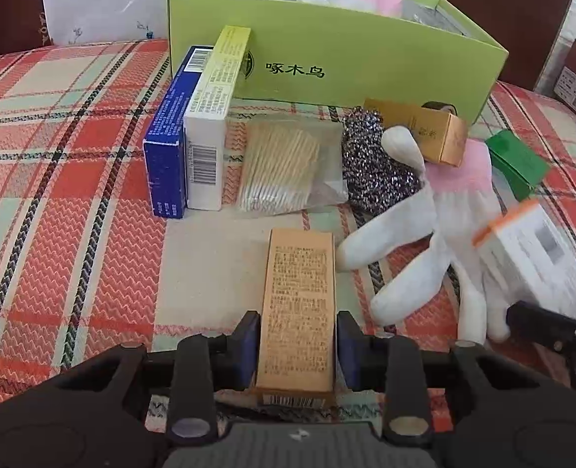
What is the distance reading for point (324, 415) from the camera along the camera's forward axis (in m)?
0.14

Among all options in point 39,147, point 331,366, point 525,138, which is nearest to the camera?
point 331,366

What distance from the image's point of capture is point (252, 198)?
0.21m

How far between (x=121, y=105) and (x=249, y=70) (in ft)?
0.35

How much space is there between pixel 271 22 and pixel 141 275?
0.19 metres

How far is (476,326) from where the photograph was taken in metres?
0.17

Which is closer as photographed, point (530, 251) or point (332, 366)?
point (332, 366)

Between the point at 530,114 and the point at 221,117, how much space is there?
15.82 inches

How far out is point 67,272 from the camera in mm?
171

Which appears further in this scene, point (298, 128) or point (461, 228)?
point (298, 128)

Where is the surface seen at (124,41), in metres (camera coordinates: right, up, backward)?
(-0.191, 0.222, -0.357)

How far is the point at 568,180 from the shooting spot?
300 mm

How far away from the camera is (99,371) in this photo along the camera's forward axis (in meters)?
0.08

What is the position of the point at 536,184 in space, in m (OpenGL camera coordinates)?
(0.207, 0.041, -0.256)

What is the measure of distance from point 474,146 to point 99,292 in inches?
10.37

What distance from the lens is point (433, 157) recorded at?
0.21 meters

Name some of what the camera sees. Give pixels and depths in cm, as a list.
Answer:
- pink cuff [463,175]: 22.5 cm
- open lime-green cardboard box [354,53]: 25.8 cm
- plaid cloth [31,202]: 19.5 cm

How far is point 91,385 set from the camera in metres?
0.08
